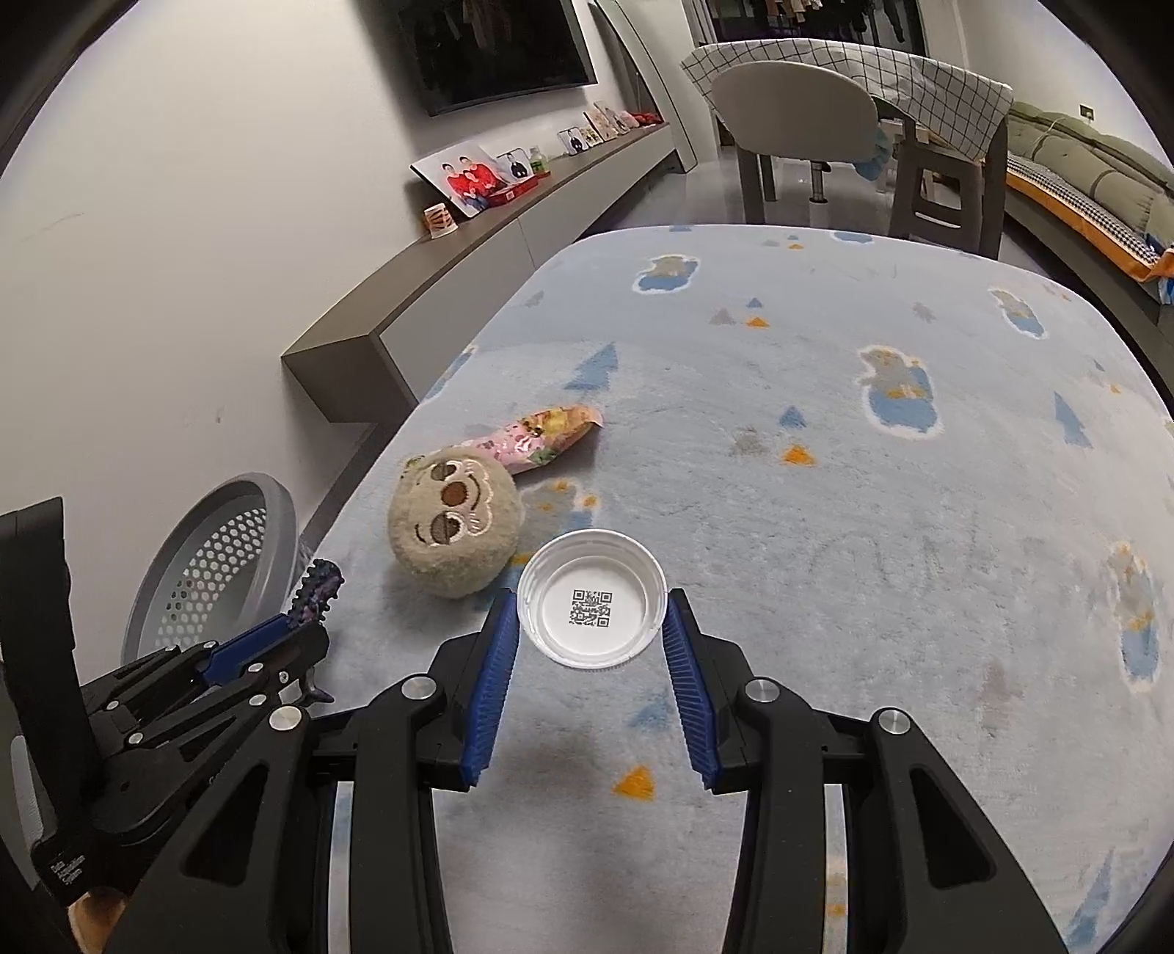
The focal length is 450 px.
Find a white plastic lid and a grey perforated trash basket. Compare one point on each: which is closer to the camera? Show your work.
White plastic lid: pixel (593, 594), depth ≈ 12.5 cm
Grey perforated trash basket: pixel (221, 574), depth ≈ 36.5 cm
Compare the depths: 12.5 < 36.5
Answer: white plastic lid
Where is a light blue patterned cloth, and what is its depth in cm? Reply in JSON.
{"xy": [899, 465], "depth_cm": 19.5}
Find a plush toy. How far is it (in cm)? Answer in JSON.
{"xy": [454, 518], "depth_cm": 19.4}
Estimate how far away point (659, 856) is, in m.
0.12
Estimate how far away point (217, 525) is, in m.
0.35
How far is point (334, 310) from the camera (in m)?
0.81
